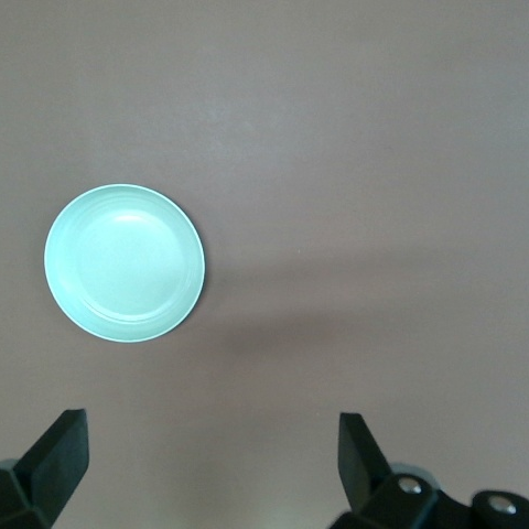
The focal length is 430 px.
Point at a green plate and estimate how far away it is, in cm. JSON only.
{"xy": [126, 262], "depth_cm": 54.6}
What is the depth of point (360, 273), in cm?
55.0
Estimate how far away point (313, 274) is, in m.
0.551
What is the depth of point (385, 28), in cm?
50.0
